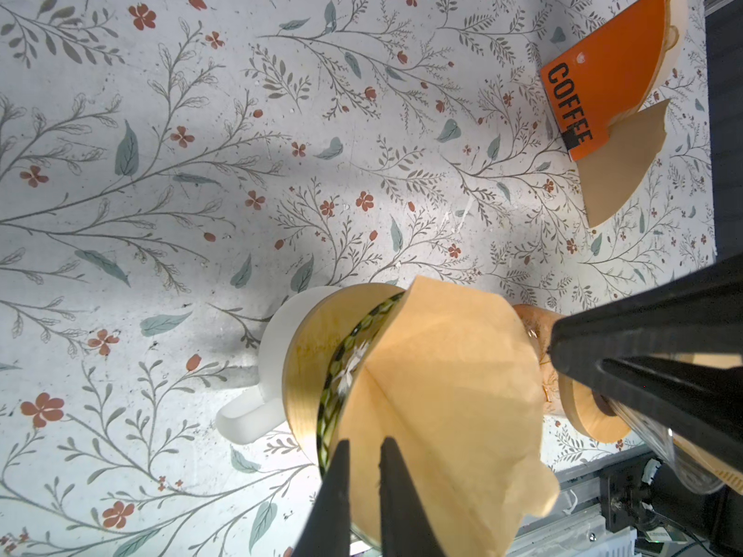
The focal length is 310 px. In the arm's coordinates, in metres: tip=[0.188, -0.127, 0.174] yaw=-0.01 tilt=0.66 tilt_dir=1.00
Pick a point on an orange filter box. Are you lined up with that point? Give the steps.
Orange filter box: at (609, 81)
Going straight down, the gripper lands at: (313, 404)
Error right in the picture ≈ 0.324 m
Error up in the picture ≈ 0.265 m
Picture right, in the arm's axes = (cos(yaw), sin(yaw)) = (cos(-0.01), sin(-0.01)) = (1.000, -0.010)
Picture up, in the arm's axes = (-sin(yaw), cos(yaw)) = (0.010, 1.000)
Move = error right * picture right + error up * picture up = 0.324 * (1.000, -0.010) + 0.265 * (0.010, 1.000) = (0.327, 0.262) m
New position = tip + move = (0.188, -0.127) + (0.327, 0.262) = (0.515, 0.135) m
Length of the move = sqrt(0.327^2 + 0.262^2) = 0.419 m
Lined up (within 0.02 m)? 0.419 >= 0.02, so no
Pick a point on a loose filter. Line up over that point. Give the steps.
Loose filter: at (623, 168)
Going straight down, the gripper lands at: (313, 404)
Error right in the picture ≈ 0.357 m
Error up in the picture ≈ 0.186 m
Picture right, in the arm's axes = (cos(yaw), sin(yaw)) = (cos(-0.01), sin(-0.01)) = (1.000, -0.010)
Picture up, in the arm's axes = (-sin(yaw), cos(yaw)) = (0.010, 1.000)
Move = error right * picture right + error up * picture up = 0.357 * (1.000, -0.010) + 0.186 * (0.010, 1.000) = (0.359, 0.182) m
New position = tip + move = (0.188, -0.127) + (0.359, 0.182) = (0.547, 0.055) m
Length of the move = sqrt(0.359^2 + 0.182^2) = 0.402 m
Lined up before moving (within 0.02 m)? 0.402 >= 0.02, so no
